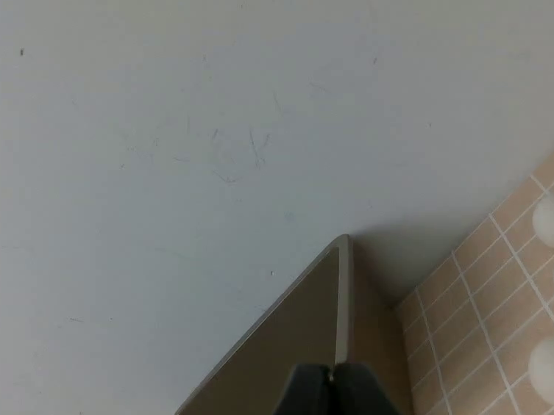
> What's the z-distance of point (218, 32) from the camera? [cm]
Approx. 55.0 cm.
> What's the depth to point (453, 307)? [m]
Approx. 0.534 m.
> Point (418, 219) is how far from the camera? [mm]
Approx. 599 mm.
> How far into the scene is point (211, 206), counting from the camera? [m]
Approx. 0.611 m.
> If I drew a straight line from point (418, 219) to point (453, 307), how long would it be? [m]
Approx. 0.097 m.
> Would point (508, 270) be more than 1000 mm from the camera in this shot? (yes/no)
No.
